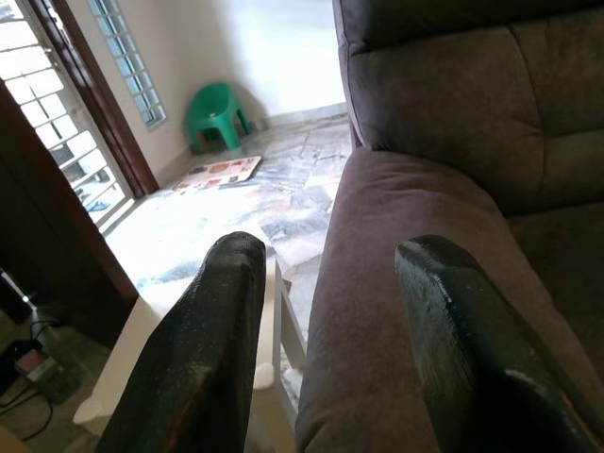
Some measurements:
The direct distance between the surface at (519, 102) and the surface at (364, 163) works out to 11 inches.
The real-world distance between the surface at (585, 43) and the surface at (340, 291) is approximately 22 inches.
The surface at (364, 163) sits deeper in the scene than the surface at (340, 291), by 12 inches.
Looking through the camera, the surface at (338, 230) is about 22 inches away.
